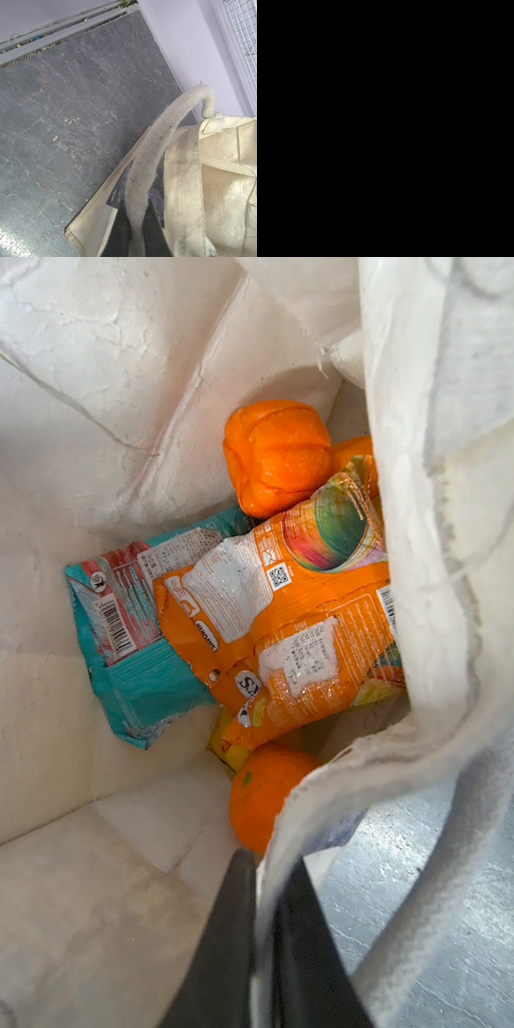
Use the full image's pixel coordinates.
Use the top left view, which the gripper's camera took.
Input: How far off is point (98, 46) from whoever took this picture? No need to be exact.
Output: 0.42 meters
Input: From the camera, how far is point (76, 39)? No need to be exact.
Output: 0.39 meters
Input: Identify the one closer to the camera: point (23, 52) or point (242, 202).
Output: point (242, 202)
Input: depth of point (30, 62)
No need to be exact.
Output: 0.33 meters
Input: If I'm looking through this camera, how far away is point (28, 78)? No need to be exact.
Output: 0.32 meters
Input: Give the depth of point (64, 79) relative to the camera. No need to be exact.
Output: 0.36 meters
